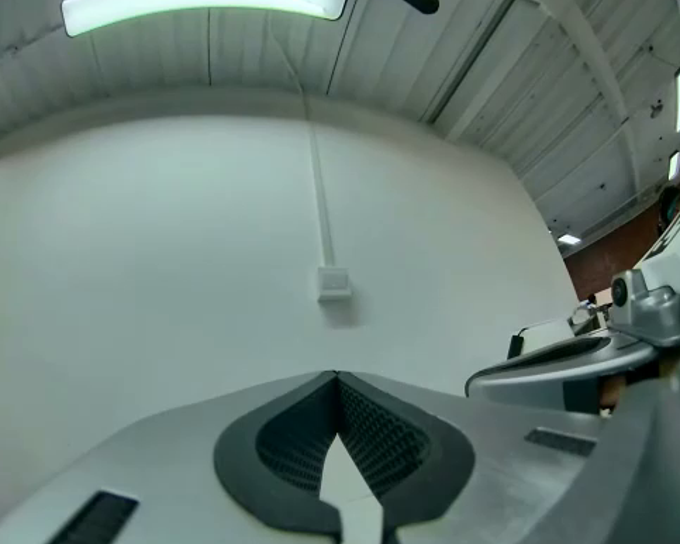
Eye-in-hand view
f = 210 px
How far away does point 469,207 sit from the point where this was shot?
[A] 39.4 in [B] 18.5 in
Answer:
A
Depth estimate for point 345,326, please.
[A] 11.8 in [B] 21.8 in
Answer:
B
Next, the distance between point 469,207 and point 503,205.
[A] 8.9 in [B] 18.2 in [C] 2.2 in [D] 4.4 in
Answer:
B
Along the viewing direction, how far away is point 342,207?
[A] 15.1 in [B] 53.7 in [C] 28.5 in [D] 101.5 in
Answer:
C
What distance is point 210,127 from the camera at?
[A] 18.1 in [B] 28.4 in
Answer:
B
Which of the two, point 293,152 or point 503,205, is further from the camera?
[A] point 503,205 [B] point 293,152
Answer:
A
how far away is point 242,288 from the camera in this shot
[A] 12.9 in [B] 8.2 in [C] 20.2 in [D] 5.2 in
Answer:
C
